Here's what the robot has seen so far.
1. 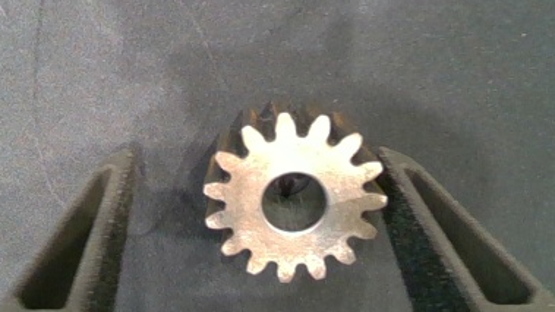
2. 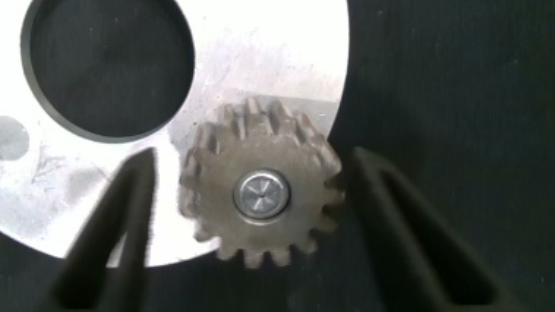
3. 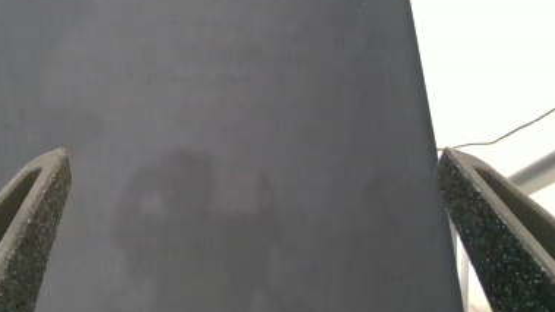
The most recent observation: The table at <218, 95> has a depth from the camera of 43.5cm.
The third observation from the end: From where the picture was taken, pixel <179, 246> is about 14.3cm away.
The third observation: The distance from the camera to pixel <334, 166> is 43.1cm.
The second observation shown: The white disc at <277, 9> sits 13.8cm from the camera.
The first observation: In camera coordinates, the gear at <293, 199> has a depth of 12.1cm.
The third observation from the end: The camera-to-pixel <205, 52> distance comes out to 12.8cm.
